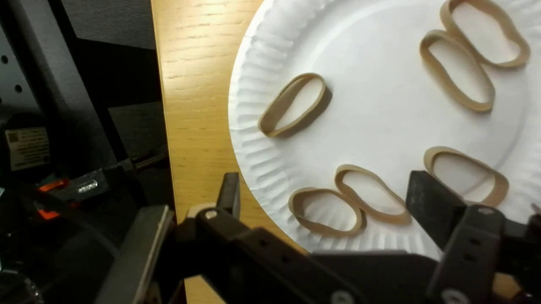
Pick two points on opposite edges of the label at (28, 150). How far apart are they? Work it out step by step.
True span ≈ 2.9 cm
Edges: (25, 128), (31, 167)
Span in pixels = √((31 - 25)² + (167 - 128)²) = 39 px
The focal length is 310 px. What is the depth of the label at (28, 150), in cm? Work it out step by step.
Depth = focal length · true span / span in pixels = 310 · 2.9 / 39 = 23.1 cm
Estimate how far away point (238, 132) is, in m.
0.226
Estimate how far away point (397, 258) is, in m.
0.096
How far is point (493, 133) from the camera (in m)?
0.191
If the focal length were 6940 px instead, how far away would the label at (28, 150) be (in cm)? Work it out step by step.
Depth = focal length · true span / span in pixels = 6940 · 2.9 / 39 = 516.1 cm
